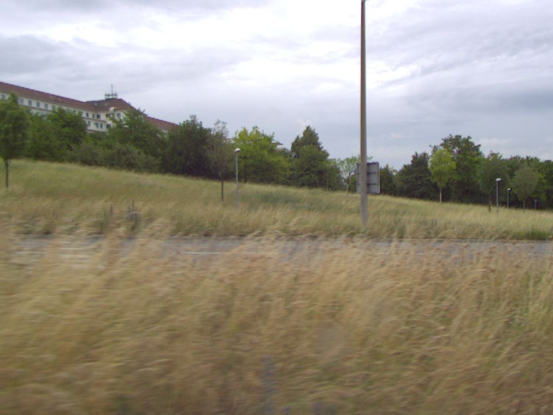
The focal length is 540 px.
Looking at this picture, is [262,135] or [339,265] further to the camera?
[262,135]

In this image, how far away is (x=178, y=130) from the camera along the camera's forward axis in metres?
74.6

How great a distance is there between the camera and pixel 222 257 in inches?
261

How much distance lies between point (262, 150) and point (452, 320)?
68.0 m

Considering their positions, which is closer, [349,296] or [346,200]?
[349,296]

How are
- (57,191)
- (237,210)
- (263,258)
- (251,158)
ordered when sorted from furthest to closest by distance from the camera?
1. (251,158)
2. (57,191)
3. (237,210)
4. (263,258)

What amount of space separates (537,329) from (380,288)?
1.27 metres

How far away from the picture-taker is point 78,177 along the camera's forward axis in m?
38.4

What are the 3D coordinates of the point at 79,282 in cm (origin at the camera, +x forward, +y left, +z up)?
(386, 141, -52)

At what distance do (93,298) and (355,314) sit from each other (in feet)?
6.70

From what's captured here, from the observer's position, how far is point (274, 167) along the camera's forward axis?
75.6m

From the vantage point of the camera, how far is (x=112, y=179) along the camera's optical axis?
126 feet

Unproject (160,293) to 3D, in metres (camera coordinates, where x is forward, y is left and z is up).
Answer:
(3.97, 0.86, -0.61)

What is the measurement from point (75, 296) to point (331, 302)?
2.21 meters

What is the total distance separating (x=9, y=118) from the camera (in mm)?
29281

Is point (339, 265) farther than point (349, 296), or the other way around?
point (339, 265)

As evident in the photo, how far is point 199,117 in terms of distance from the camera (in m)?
74.1

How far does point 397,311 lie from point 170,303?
6.10 feet

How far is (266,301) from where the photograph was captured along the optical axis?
4.55m

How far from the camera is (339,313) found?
4.23 meters

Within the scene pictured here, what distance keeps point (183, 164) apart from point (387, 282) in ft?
231

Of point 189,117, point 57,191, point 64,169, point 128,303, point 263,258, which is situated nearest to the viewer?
point 128,303

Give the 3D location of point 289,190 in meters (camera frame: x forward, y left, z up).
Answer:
(46.00, -1.10, 1.41)
